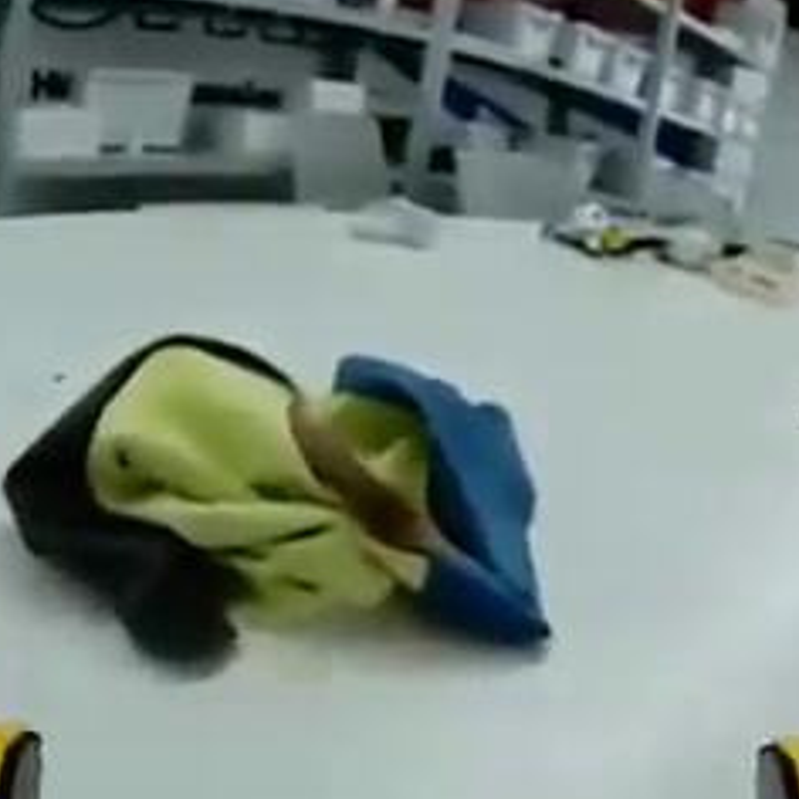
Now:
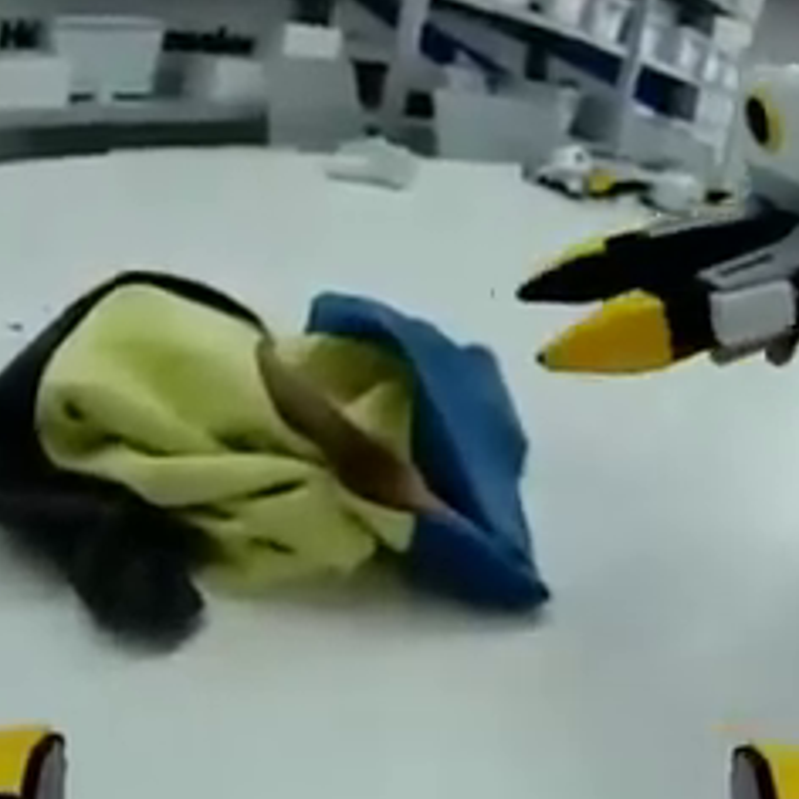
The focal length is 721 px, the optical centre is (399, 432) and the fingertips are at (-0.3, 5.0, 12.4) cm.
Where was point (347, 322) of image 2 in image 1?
[371, 383]
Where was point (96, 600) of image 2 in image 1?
[139, 632]
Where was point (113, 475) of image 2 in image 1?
[158, 519]
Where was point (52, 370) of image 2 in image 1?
[103, 424]
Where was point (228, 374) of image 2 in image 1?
[263, 430]
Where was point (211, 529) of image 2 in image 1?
[246, 569]
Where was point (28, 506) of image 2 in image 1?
[78, 546]
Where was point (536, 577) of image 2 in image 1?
[539, 616]
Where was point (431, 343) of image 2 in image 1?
[447, 402]
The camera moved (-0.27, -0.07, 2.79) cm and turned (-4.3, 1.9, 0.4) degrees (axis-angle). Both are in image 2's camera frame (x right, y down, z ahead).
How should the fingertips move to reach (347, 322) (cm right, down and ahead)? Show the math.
In image 1: (371, 383)
Lens distortion: small
With the camera's turn undone = (371, 383) rotated by (4.3, -1.9, -0.4) degrees = (346, 328)
Parallax in y = 328 - 322 = 6 px, too small to triangulate
Depth: about 31.8 cm
Right of the camera = (x - centre x) * depth / focal length = (347 - 399) * 31.8 / 721 = -2.3 cm
Down from the camera = (y - centre y) * depth / focal length = (322 - 432) * 31.8 / 721 = -4.9 cm
Offset = (right, down, depth) - fingertips = (-2.3, -4.9, 31.8) - (-0.3, 5.0, 12.4) = (-2.0, -9.9, 19.4) cm
Would the fingertips close on that exact spot? no
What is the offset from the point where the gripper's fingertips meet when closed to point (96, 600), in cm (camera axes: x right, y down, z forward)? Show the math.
In image 1: (139, 632)
Lens distortion: too large to triangulate
Depth: about 22.3 cm
Right of the camera: about -10.2 cm
Down from the camera: about 5.7 cm
Offset = (right, down, depth) - fingertips = (-10.2, 5.7, 22.3) - (-0.3, 5.0, 12.4) = (-9.9, 0.7, 9.9) cm
Would the fingertips close on that exact spot? no
